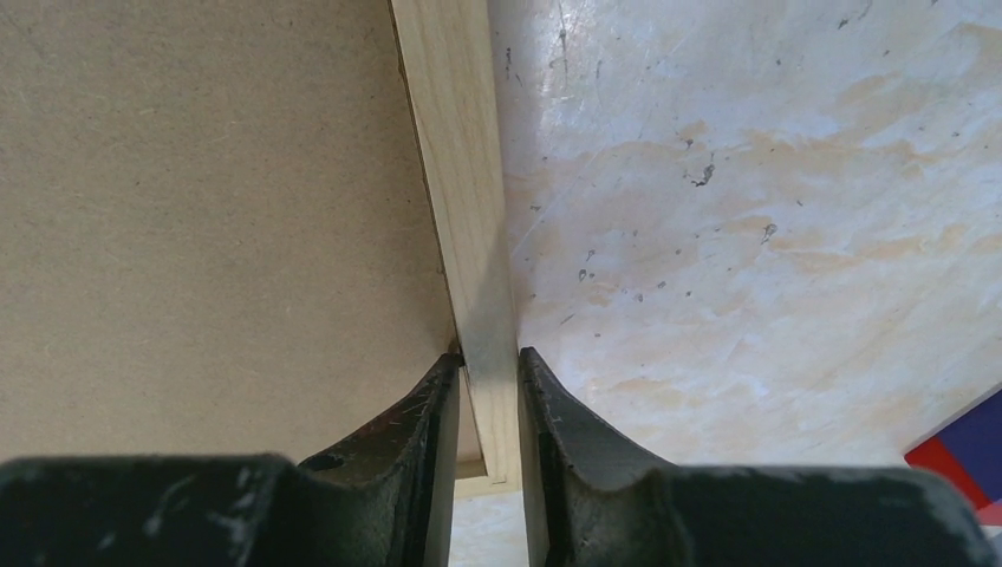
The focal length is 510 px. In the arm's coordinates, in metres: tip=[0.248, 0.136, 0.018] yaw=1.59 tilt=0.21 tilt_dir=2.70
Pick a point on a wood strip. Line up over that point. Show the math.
Wood strip: at (443, 32)
Spot straight below the gripper: (487, 357)
Offset right in the picture ≈ -0.008 m
Offset up in the picture ≈ 0.088 m
Picture right, in the arm's axes = (cos(yaw), sin(yaw)) = (cos(1.59), sin(1.59)) = (-0.019, 1.000)
Picture up, in the arm's axes = (-sin(yaw), cos(yaw)) = (-1.000, -0.019)
Move = offset right * picture right + offset up * picture up = -0.008 * (-0.019, 1.000) + 0.088 * (-1.000, -0.019) = (-0.088, -0.010) m
New position = tip + move = (0.248, 0.136) + (-0.088, -0.010) = (0.160, 0.126) m
Length of the move = sqrt((-0.088)^2 + (-0.010)^2) = 0.089 m
Lined up already (within 0.02 m)? 0.089 >= 0.02, so no
